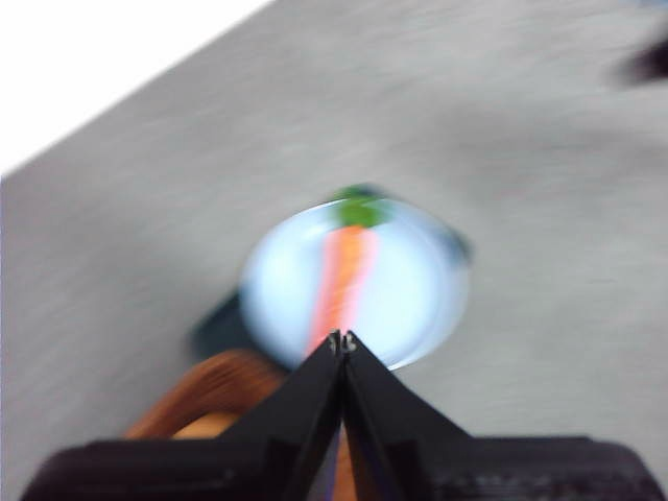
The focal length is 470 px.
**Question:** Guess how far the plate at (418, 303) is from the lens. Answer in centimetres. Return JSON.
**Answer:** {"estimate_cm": 46.8}

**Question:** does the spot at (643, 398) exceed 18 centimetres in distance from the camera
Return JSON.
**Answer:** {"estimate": true}

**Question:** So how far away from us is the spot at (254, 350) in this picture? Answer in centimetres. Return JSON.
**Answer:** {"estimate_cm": 45.8}

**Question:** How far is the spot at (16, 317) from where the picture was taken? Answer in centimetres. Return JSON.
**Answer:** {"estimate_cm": 50.3}

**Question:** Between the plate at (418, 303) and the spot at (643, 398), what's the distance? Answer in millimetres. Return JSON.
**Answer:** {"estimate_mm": 207}

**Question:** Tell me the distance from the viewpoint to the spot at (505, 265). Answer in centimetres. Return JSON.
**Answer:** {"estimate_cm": 49.2}

